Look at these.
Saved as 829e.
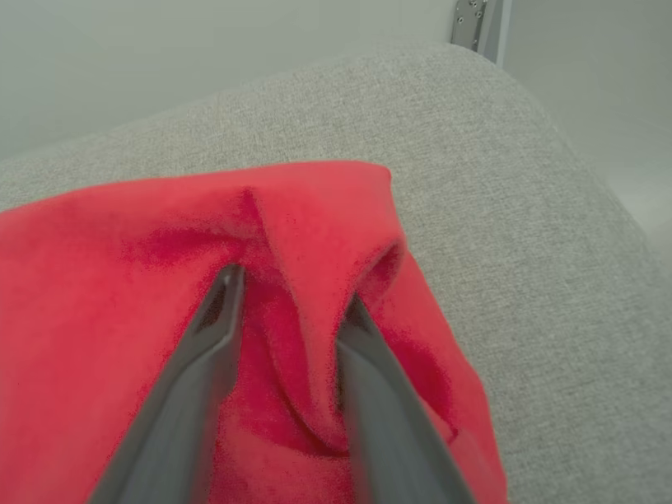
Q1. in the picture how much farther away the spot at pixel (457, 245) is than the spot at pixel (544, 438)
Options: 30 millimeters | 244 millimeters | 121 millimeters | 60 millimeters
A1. 30 millimeters

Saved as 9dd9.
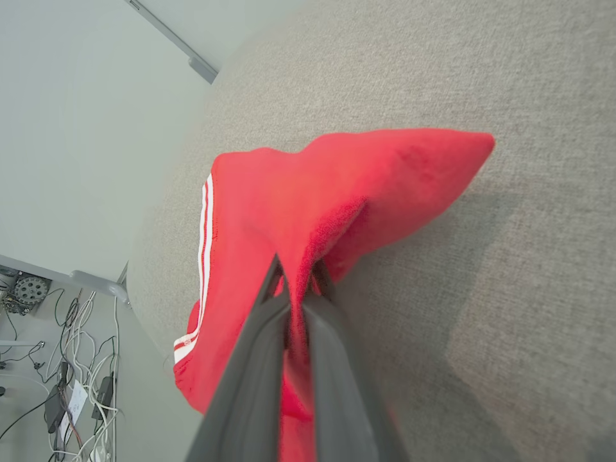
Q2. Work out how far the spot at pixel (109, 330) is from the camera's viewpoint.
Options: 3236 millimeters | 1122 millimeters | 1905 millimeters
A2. 1122 millimeters

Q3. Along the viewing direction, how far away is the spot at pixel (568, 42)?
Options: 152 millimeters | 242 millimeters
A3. 152 millimeters

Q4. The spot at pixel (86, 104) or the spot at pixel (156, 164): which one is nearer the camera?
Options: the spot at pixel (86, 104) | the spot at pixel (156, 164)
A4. the spot at pixel (86, 104)

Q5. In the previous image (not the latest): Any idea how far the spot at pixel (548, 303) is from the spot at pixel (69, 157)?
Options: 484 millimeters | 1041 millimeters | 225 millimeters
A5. 225 millimeters

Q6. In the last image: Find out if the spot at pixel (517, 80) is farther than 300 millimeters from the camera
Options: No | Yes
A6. No

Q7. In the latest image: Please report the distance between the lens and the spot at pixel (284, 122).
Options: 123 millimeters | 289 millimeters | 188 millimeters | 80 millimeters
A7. 289 millimeters

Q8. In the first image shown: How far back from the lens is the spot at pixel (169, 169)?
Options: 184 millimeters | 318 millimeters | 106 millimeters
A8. 184 millimeters

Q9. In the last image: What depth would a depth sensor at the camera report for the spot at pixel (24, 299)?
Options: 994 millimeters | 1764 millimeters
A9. 1764 millimeters

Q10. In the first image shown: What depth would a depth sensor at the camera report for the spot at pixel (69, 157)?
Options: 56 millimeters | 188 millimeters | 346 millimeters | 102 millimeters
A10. 188 millimeters

